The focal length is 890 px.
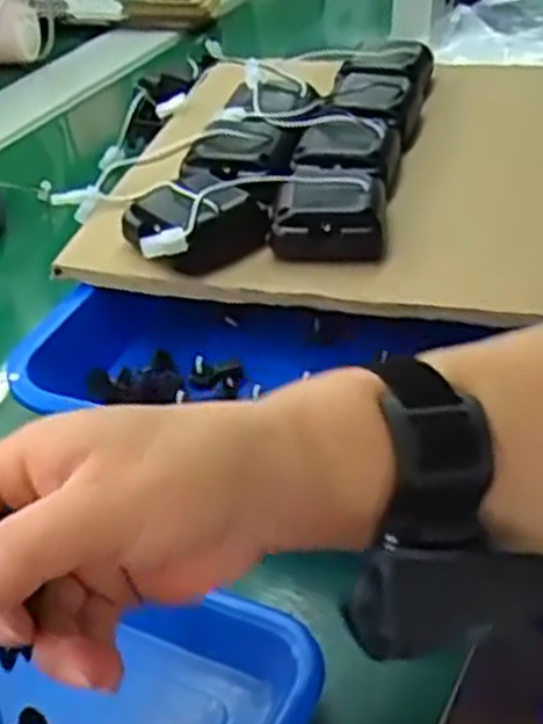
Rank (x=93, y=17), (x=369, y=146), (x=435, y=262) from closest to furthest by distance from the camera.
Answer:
(x=369, y=146) < (x=435, y=262) < (x=93, y=17)

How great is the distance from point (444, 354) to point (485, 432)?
0.034 metres

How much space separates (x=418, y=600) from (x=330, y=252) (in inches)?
10.75

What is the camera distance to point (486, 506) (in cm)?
30.7

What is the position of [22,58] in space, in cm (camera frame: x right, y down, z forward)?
(-27.0, -32.8, 98.0)

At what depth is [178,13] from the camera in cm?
103.3

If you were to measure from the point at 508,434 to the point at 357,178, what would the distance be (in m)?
0.275

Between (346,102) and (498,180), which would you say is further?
(498,180)

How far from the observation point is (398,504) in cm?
29.2

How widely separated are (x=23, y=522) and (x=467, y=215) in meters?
0.739

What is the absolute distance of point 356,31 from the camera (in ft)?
7.651

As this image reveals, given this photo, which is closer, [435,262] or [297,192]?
[297,192]

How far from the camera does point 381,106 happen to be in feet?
2.056

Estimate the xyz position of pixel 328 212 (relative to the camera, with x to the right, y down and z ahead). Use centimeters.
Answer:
(3.2, -8.4, 51.5)

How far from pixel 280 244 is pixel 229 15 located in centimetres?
81.2

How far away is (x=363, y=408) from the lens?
28.9 cm

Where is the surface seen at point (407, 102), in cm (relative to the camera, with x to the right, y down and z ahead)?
(9.2, -17.6, 62.8)

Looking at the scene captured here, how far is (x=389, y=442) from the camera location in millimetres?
287

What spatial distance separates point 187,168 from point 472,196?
39.6 cm

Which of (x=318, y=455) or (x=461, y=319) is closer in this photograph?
(x=318, y=455)

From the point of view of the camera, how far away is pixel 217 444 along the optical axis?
0.874 feet

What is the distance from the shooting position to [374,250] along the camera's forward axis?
514 millimetres

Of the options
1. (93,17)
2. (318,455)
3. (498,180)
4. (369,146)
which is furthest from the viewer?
(93,17)
